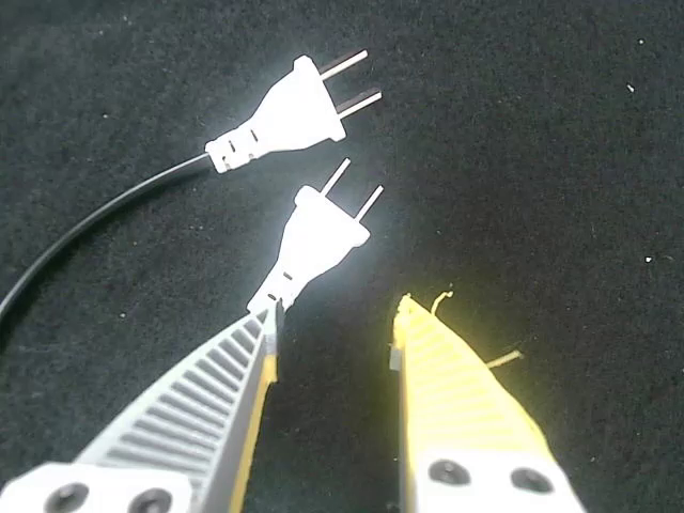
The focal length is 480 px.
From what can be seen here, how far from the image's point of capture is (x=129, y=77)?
0.468 feet

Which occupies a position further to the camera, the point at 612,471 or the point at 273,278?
the point at 612,471

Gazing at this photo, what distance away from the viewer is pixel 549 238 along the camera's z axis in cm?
17.3

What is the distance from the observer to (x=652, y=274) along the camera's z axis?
18.4cm

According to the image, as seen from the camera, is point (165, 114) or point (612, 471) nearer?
point (165, 114)

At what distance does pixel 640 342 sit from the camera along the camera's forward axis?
17.9 cm

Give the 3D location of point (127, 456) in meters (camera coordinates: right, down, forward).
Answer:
(-0.032, 0.033, 0.079)

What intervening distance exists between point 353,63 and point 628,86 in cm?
11.3

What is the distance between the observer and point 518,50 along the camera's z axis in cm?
17.9

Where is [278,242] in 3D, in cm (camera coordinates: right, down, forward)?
(-1.6, -0.3, 14.8)

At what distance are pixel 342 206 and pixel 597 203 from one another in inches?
3.87

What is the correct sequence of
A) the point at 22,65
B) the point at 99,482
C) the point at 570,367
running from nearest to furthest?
1. the point at 99,482
2. the point at 22,65
3. the point at 570,367

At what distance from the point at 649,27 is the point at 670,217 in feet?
0.258

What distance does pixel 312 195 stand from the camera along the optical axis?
0.470 ft

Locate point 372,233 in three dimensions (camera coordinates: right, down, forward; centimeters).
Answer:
(1.4, -0.5, 15.6)

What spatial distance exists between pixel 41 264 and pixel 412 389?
10.4 cm

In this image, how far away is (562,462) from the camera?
0.166 metres

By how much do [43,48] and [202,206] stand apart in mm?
62

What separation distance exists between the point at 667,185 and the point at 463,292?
100 millimetres

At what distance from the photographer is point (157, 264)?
0.456 ft

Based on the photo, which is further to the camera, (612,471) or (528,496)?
(612,471)

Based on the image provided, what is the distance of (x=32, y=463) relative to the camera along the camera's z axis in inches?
5.01

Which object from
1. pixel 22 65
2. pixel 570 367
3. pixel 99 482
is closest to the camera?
pixel 99 482
